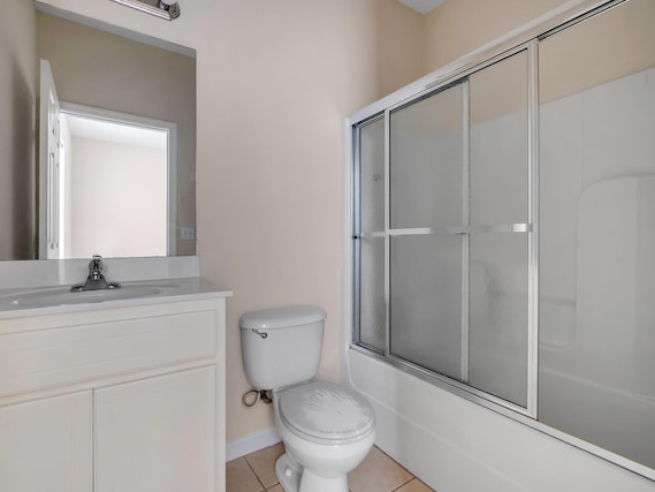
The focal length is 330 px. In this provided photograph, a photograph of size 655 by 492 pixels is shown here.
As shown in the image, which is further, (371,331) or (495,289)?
(371,331)

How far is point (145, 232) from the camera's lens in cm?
141

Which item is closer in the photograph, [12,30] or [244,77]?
[12,30]

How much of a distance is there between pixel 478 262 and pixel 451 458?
83 cm

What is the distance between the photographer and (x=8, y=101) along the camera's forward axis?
3.89ft

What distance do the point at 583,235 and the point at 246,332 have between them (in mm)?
1623

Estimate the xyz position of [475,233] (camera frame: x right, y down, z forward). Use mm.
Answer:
(655, -56, 1490)

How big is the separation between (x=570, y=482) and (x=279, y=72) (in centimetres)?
204

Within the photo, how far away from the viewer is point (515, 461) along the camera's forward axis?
1165 millimetres

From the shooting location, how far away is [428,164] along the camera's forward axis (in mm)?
1723

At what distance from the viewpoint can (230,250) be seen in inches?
62.8

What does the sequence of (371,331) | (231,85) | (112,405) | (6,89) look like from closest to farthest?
(112,405) < (6,89) < (231,85) < (371,331)

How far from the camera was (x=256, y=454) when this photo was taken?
1.66 m

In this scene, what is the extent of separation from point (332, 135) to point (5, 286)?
161 centimetres

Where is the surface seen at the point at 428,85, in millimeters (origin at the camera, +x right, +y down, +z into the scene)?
(465, -737, 1547)

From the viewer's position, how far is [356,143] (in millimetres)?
1991

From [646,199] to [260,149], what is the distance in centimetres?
170

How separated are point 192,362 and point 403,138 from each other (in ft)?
4.78

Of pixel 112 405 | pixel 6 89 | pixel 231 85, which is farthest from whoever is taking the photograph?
pixel 231 85

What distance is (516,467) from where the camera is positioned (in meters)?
1.16

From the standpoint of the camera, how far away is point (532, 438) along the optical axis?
1130 mm

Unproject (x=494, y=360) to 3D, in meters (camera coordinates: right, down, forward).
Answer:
(0.71, 0.49, 1.44)
